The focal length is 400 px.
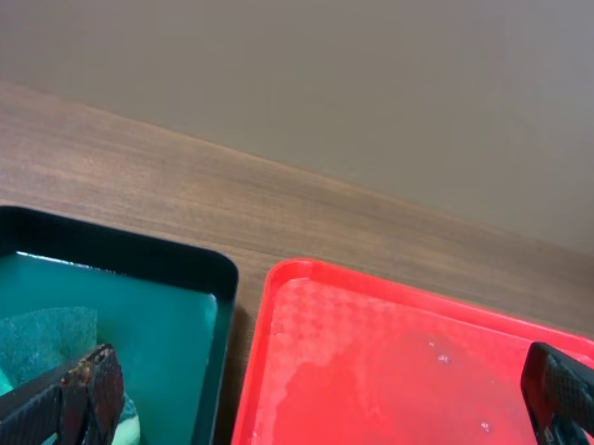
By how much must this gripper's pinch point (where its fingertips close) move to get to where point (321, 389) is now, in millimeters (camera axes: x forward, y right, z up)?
(198, 13, -89)

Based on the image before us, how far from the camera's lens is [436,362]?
0.35 meters

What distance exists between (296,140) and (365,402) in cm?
39.5

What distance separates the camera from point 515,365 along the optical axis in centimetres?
37.8

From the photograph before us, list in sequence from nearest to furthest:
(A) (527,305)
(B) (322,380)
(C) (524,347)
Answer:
(B) (322,380) → (C) (524,347) → (A) (527,305)

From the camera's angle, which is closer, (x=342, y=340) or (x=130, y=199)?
(x=342, y=340)

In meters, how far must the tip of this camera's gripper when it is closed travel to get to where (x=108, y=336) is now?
0.23

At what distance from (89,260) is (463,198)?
542 millimetres

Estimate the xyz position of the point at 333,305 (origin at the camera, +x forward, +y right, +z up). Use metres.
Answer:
(0.374, 0.035, -0.078)

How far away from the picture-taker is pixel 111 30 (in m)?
0.52

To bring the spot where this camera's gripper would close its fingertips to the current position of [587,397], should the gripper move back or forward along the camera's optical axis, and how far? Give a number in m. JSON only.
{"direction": "back", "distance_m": 0.026}

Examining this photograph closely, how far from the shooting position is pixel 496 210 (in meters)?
0.65

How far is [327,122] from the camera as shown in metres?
0.58

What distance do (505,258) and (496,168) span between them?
0.14 meters

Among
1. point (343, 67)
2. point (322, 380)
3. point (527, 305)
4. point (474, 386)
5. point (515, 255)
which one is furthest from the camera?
point (515, 255)

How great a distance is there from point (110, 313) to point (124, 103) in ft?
1.22

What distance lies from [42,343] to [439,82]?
532 mm

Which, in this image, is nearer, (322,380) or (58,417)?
(58,417)

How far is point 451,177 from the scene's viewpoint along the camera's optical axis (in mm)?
621

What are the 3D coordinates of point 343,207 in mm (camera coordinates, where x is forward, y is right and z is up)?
(556, 65, 22)

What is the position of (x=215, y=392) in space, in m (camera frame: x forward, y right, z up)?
(0.249, -0.049, -0.104)

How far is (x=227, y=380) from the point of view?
0.918 ft

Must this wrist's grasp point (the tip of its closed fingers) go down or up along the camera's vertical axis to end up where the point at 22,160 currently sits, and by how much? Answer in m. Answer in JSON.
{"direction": "up", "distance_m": 0.098}

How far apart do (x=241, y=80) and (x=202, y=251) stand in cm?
31.2

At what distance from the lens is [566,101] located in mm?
558

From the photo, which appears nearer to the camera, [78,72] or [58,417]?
[58,417]

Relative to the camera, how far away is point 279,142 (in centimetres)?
59.5
